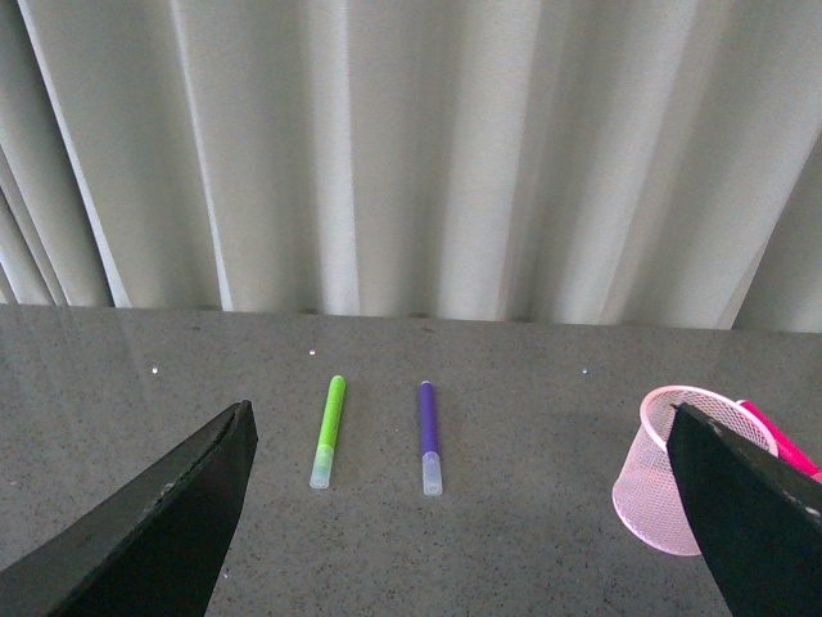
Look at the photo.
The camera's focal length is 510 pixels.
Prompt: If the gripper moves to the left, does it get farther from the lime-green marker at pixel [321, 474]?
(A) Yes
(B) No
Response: (B)

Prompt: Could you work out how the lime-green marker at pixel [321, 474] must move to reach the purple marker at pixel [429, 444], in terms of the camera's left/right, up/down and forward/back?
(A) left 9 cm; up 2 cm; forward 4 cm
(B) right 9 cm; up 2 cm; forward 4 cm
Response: (B)

